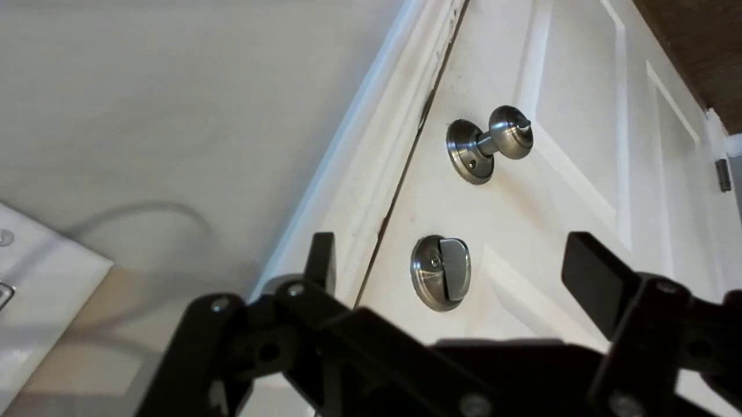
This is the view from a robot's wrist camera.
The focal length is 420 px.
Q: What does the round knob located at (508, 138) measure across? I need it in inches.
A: 2 inches wide.
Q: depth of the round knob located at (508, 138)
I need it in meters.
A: I'd say 0.40 meters.
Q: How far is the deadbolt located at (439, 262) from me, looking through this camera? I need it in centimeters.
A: The deadbolt located at (439, 262) sits about 36 centimeters away.
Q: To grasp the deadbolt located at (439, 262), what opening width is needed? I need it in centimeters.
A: It's about 5 centimeters across.
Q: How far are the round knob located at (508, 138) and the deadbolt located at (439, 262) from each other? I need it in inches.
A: I'd say 6 inches.
